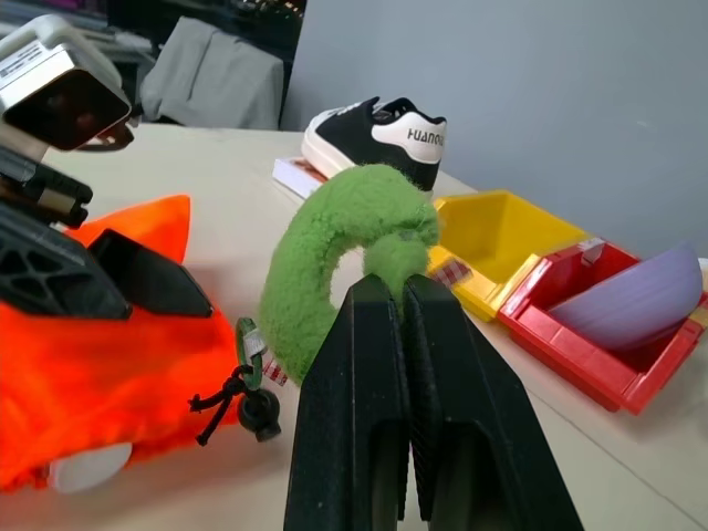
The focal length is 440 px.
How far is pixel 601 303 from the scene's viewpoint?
346 millimetres

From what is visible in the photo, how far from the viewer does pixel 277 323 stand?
104mm

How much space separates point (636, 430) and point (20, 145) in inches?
16.10

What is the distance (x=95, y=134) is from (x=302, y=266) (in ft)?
0.46

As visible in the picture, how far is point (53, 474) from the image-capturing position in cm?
16.7

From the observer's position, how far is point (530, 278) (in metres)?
0.37

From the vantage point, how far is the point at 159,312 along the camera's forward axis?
21.2 cm

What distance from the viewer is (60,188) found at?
0.18 metres

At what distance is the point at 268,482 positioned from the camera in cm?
20.8

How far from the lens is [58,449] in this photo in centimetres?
15.6

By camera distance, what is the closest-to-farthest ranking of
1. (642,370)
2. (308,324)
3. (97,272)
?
(308,324), (97,272), (642,370)

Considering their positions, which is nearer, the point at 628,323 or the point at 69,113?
the point at 69,113

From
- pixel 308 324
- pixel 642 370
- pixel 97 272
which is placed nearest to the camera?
pixel 308 324

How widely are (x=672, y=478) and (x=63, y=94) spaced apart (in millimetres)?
402

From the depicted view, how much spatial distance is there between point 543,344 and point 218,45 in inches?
50.19

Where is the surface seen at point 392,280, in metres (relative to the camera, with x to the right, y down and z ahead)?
(0.009, 0.004, 0.096)

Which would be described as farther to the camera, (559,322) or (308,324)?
(559,322)

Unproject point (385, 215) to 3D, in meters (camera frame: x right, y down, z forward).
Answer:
(0.009, -0.012, 0.107)

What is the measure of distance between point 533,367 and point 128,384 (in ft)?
0.98

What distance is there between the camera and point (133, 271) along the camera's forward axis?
0.694ft

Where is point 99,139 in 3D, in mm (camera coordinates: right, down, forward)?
(-123, -61, 211)

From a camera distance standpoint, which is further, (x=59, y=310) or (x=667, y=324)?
(x=667, y=324)

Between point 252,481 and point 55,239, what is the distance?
0.14m
